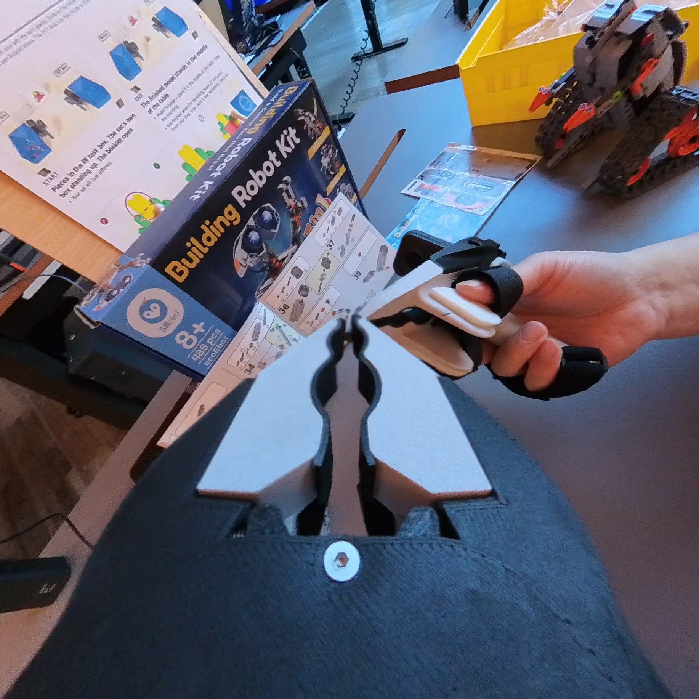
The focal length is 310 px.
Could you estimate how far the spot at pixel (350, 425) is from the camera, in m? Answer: ~0.361 m.
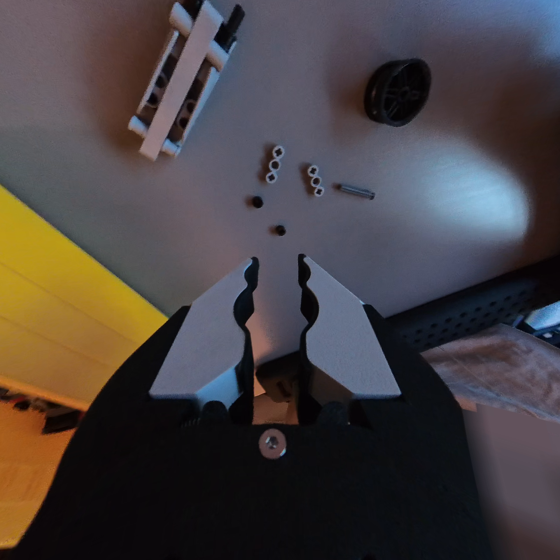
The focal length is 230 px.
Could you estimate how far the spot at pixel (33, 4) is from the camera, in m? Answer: ~0.097 m.
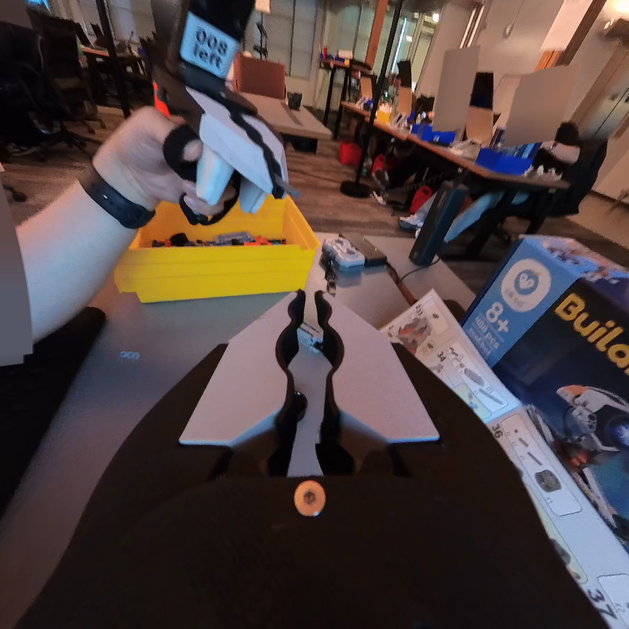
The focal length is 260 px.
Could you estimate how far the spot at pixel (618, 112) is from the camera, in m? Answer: ~4.719 m.
